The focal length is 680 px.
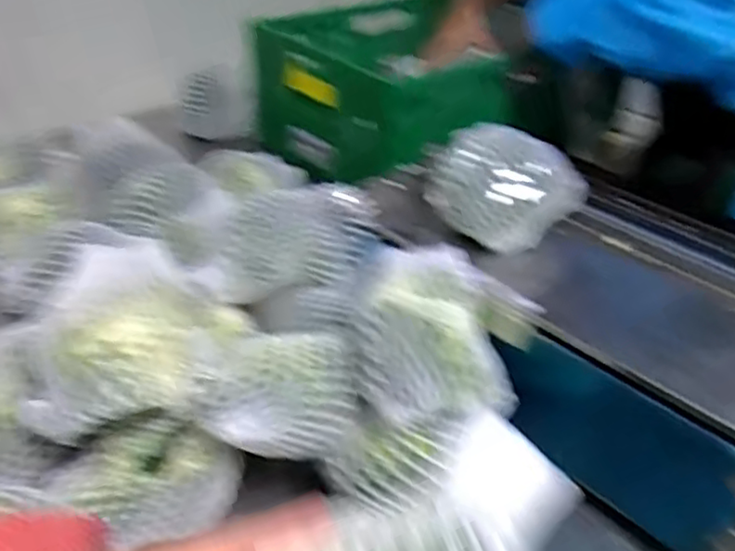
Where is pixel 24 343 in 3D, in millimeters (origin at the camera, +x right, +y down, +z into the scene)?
(-294, 59, 580)

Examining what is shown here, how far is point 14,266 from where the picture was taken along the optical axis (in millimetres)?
811

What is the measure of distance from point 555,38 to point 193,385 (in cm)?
70.8

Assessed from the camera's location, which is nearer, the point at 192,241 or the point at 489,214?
the point at 489,214

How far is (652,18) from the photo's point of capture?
2.974 feet

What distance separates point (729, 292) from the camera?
0.64 meters

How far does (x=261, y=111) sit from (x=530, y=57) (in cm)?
48.1

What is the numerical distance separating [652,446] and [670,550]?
0.10 metres

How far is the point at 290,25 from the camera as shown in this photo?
1.18m

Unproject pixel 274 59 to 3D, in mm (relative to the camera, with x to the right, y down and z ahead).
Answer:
(-154, -356, 1115)

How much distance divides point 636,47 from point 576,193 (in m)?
0.35

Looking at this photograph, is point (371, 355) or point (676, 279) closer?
point (371, 355)

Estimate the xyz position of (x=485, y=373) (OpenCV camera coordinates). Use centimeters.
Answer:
(9.6, 7.9, 54.9)

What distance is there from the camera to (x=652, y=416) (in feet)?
1.90

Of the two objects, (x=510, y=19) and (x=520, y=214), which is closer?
(x=520, y=214)

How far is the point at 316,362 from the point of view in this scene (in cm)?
56.1

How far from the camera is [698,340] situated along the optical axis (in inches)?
23.51

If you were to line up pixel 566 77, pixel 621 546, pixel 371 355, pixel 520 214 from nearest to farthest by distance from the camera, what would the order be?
pixel 371 355, pixel 621 546, pixel 520 214, pixel 566 77

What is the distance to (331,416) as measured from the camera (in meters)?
0.55

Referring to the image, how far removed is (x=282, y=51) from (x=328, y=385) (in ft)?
2.34

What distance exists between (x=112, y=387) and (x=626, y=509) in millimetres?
469

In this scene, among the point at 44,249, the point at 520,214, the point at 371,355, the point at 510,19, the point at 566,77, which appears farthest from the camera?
the point at 510,19

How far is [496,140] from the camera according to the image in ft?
2.21
